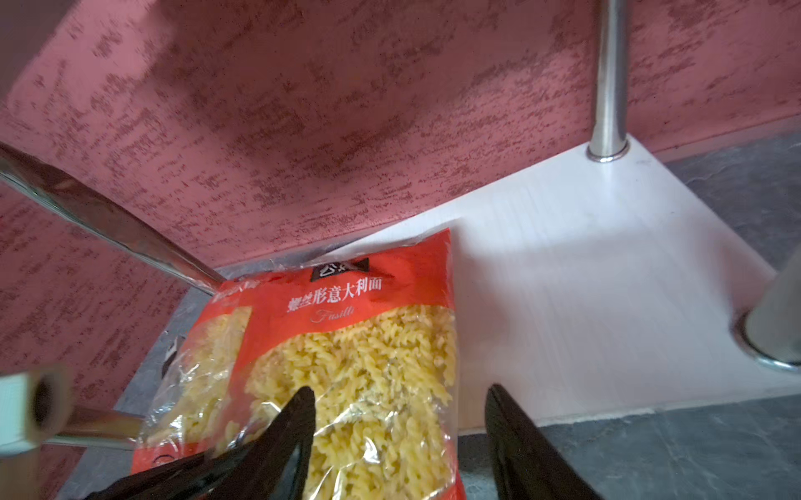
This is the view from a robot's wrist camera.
How far forward, along the gripper's axis, is the chrome post at (65, 193) from the tips of the jaws? In millimeters, please. Answer in JSON.
Answer: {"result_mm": 197}
What left-right shift would put the TCP in line with the chrome post at (65, 193)? In millimeters, please. Answer in JSON. Positive means left.
Answer: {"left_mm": 307}
In the wrist image, what vertical offset does the chrome post at (65, 193) have from the end effector's pointing axis? In millimeters, please. Answer in JSON. Use signs: + is down.
Answer: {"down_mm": -7}
